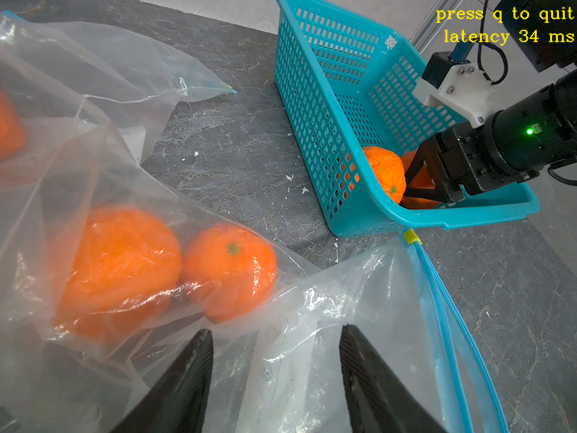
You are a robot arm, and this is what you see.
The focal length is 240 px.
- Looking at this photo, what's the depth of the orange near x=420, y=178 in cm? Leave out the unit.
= 27.7
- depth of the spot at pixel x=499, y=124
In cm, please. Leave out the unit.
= 22.2
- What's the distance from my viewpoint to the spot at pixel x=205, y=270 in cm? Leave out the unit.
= 16.1
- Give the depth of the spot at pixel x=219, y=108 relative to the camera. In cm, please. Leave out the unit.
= 31.0
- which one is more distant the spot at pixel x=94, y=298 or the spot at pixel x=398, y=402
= spot at pixel x=94, y=298
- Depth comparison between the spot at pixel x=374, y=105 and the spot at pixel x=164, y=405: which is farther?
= spot at pixel x=374, y=105
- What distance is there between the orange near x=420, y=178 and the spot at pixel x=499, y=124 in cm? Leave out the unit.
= 7.8
